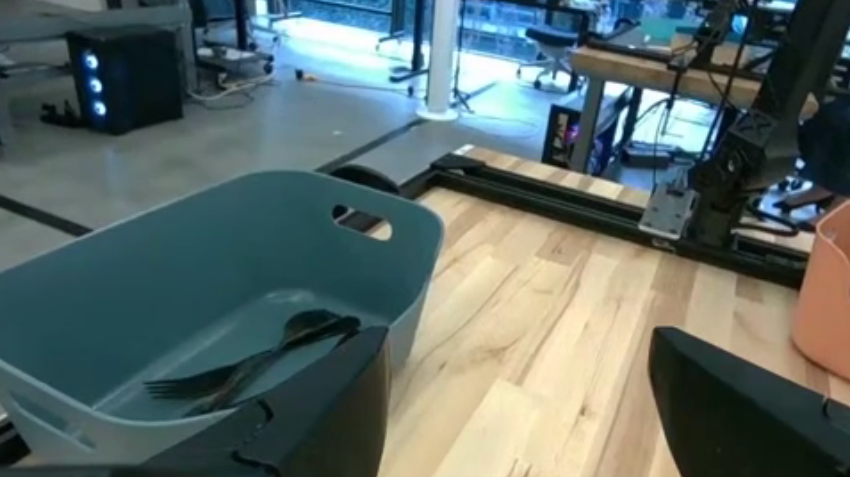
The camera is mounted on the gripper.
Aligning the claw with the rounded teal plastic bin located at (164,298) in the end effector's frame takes 23.4 centimeters to the left and 11.9 centimeters down.
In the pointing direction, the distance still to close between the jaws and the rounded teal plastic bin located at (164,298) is 28.6 centimeters.
